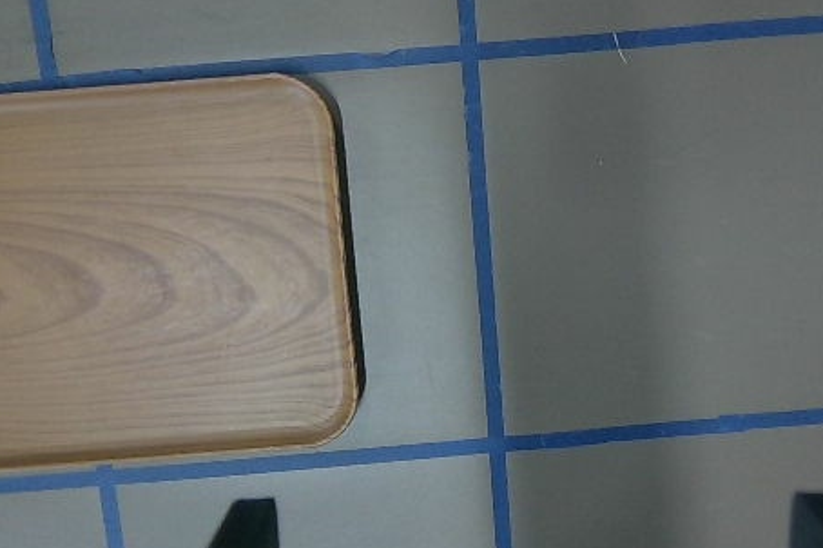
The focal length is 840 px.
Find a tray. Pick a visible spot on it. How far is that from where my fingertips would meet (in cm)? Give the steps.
Where the fingertips would meet: pixel (528, 517), depth: about 16.0 cm
Tray: pixel (115, 280), depth: about 50.5 cm
Forward = object depth - fingertip depth = 50.5 - 16.0 = 34.5 cm
Right of the fingertips: about -22.1 cm
Down from the fingertips: about -1.9 cm
Straight-line distance = sqrt(forward^2 + right^2 + down^2) = sqrt(34.5^2 + (-22.1)^2 + (-1.9)^2) = 41.0 cm
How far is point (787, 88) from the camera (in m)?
0.500
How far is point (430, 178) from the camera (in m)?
0.503
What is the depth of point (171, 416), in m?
0.517
